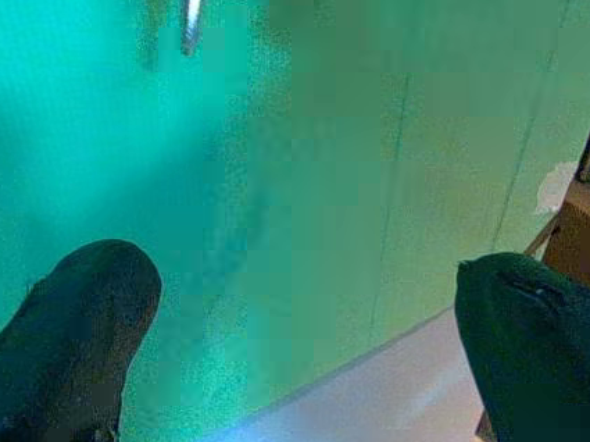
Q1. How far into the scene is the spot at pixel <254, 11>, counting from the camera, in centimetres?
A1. I'd estimate 21.6 centimetres.

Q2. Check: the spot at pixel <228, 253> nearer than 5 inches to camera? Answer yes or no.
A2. No

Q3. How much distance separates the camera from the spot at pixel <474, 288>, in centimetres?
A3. It's roughly 9.7 centimetres from the lens.

